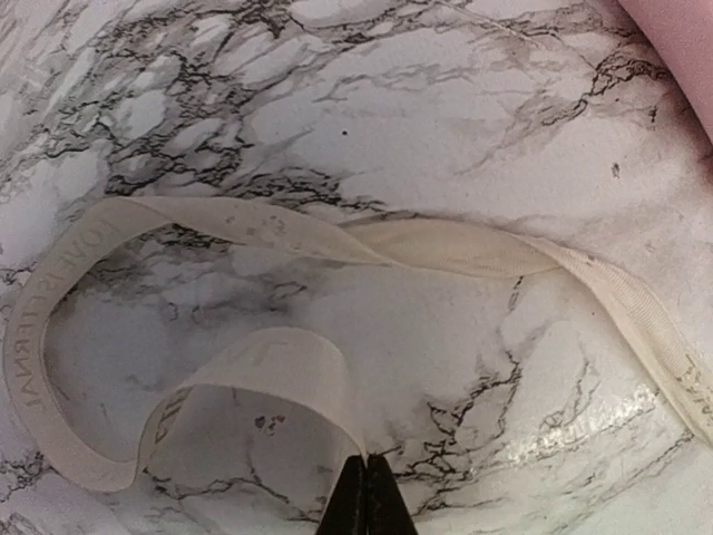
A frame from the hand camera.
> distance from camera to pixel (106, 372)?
4.9 in
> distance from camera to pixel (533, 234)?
4.2 in
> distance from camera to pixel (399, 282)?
4.4 in
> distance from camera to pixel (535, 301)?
4.1 in
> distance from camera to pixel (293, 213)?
4.5 in
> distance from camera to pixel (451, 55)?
4.4 in
